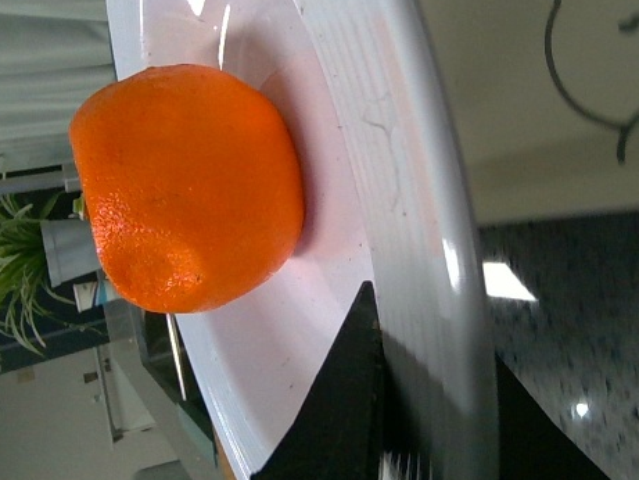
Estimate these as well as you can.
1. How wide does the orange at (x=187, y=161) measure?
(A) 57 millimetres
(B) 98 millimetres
A
